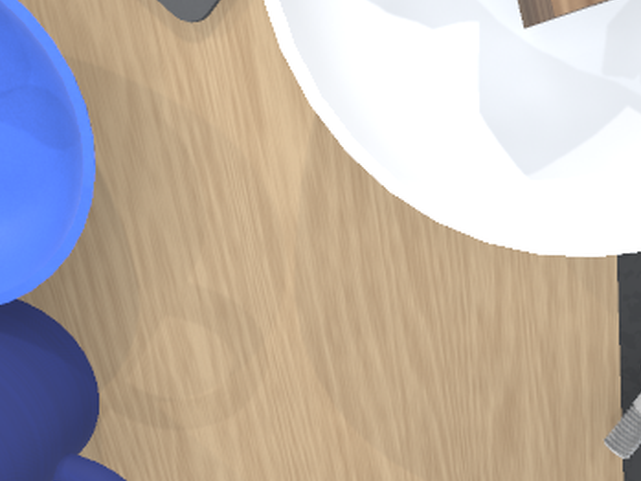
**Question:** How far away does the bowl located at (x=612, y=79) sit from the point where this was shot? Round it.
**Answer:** 19 centimetres

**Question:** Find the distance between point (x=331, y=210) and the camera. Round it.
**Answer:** 21 centimetres

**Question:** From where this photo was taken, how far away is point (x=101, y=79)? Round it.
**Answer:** 21 centimetres

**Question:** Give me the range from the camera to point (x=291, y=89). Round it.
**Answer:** 21 centimetres

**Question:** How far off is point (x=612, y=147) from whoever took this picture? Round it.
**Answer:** 18 centimetres

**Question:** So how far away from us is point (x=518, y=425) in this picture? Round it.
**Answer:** 22 centimetres

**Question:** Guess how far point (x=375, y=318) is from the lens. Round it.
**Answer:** 22 centimetres

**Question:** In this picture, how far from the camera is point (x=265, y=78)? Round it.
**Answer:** 21 centimetres

